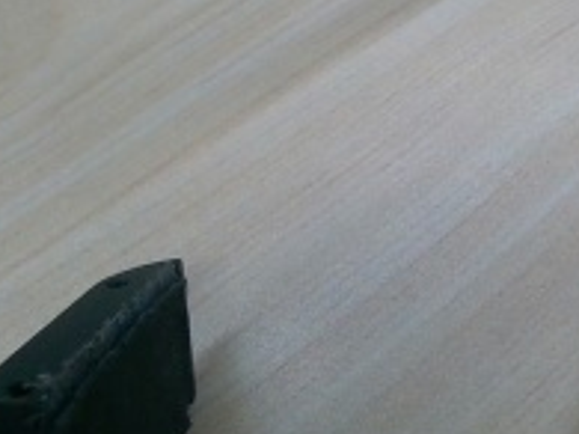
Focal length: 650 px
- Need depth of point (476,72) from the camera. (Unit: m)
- 0.140 m
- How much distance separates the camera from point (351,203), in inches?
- 5.1 in
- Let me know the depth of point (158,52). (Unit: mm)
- 156 mm
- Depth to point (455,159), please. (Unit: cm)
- 13.0 cm
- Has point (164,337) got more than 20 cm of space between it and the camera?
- no
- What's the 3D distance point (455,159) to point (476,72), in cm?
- 2.3 cm
